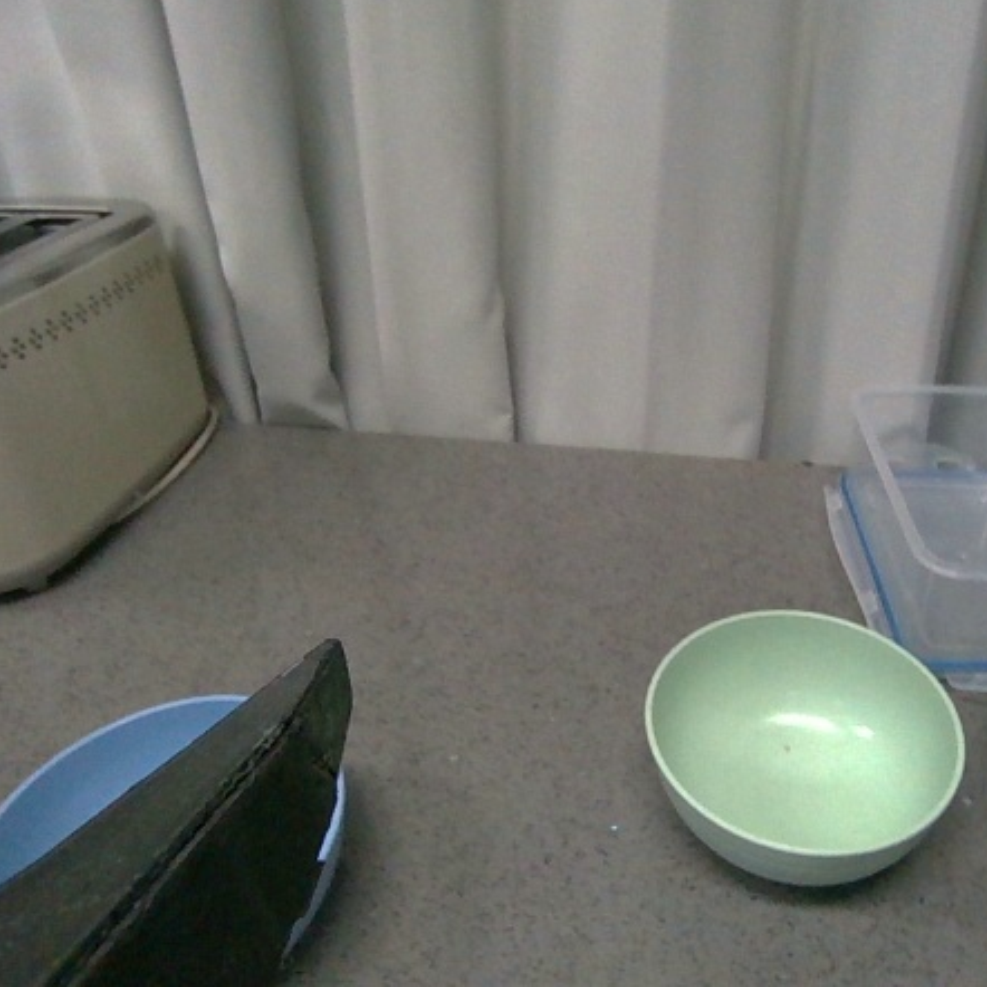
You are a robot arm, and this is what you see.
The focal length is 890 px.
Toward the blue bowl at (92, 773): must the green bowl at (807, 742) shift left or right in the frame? left
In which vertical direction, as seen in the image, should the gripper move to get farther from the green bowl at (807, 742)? up
